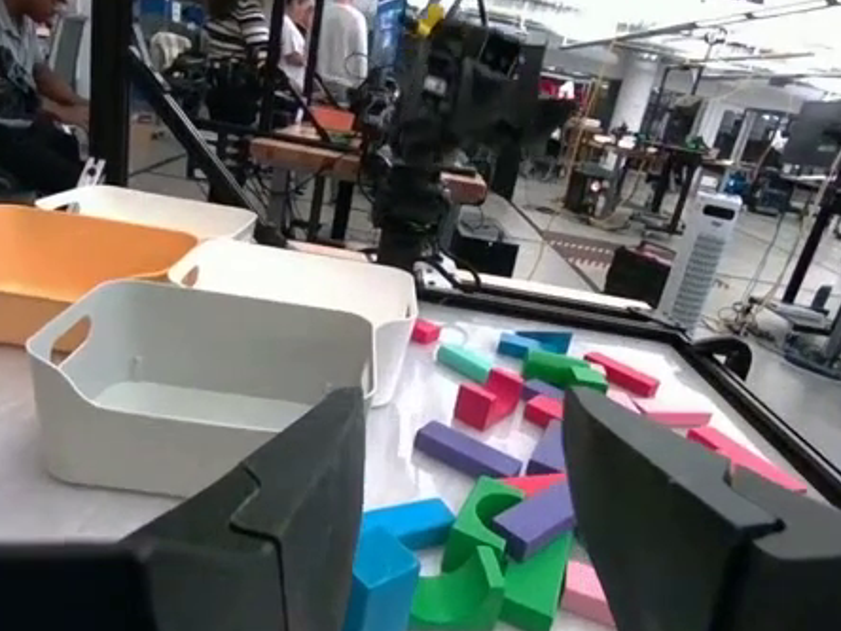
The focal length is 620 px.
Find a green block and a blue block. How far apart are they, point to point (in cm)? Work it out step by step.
Green block: pixel (535, 578), depth ≈ 32.5 cm
Blue block: pixel (387, 563), depth ≈ 26.0 cm
Difference in the image plane ≈ 8.5 cm
Depth difference = 32.5 - 26.0 = 6.5 cm
Straight-line distance = sqrt(difference in the image plane^2 + depth difference^2) = sqrt(8.5^2 + 6.5^2) = 10.7 cm
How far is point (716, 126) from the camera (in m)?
4.385
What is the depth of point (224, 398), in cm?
46.7
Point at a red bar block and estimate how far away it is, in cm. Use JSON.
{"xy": [622, 374], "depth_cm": 63.5}
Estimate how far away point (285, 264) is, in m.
0.588
